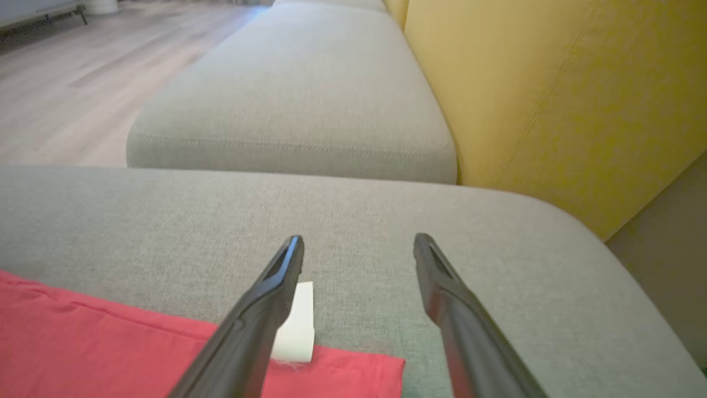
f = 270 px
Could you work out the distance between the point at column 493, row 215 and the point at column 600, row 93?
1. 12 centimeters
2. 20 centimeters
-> 2.
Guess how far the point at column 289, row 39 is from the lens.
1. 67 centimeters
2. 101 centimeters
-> 1.
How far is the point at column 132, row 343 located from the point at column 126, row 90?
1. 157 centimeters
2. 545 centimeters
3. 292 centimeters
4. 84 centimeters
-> 1.
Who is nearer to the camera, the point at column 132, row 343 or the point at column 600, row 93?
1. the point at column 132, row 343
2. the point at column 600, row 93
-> 1.
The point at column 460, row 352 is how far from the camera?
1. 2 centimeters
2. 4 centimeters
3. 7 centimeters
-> 3.
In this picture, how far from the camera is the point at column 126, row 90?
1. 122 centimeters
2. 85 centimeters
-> 1.
